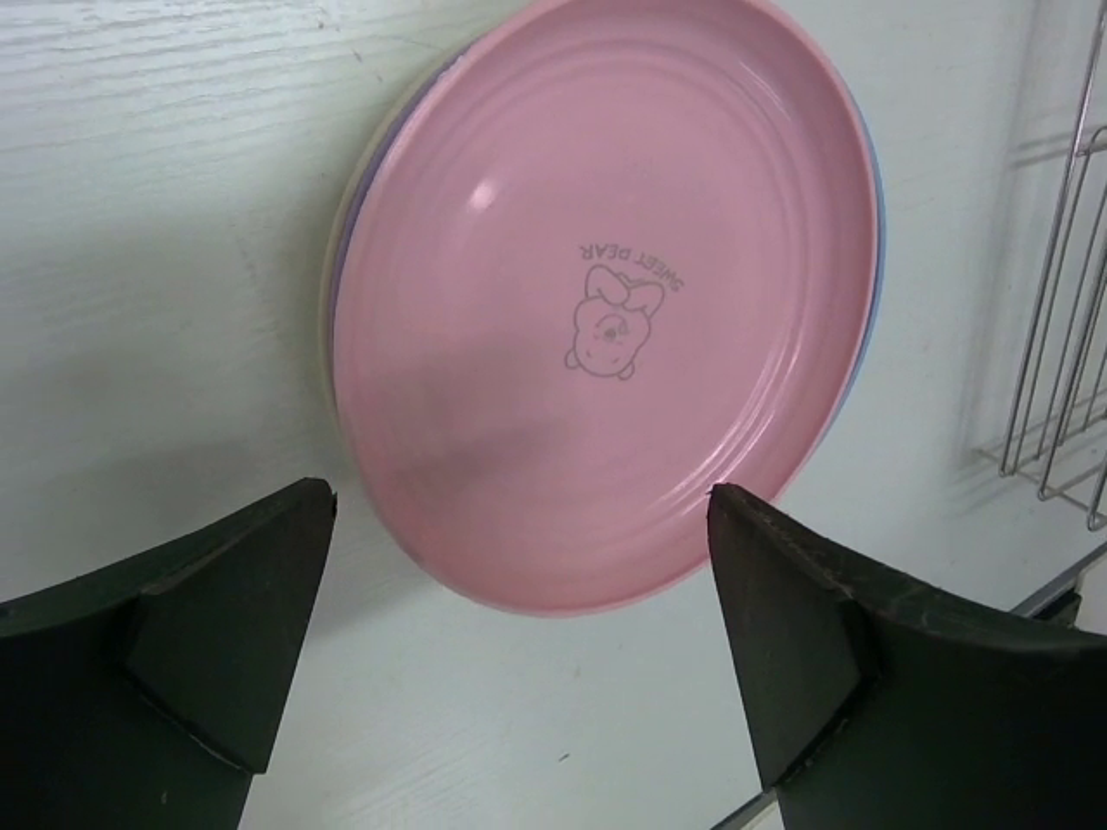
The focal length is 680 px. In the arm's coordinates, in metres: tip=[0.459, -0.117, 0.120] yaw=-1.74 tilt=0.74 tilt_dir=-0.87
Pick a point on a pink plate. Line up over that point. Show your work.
Pink plate: at (609, 272)
Where the gripper would land: (417, 416)
Error right in the picture: about 0.070 m
Error up in the picture: about 0.036 m
Picture right, in the arm's axes = (cos(yaw), sin(yaw)) = (cos(-1.74), sin(-1.74)) = (-0.168, -0.986)
Picture up, in the arm's axes = (-sin(yaw), cos(yaw)) = (0.986, -0.168)
Move = error right * picture right + error up * picture up = 0.070 * (-0.168, -0.986) + 0.036 * (0.986, -0.168) = (0.024, -0.075) m
Target = tip + move = (0.459, -0.117) + (0.024, -0.075) = (0.483, -0.192) m
Distance to move = sqrt(0.024^2 + (-0.075)^2) = 0.079 m
Lined up to begin with (within 0.02 m)? 0.079 >= 0.02, so no
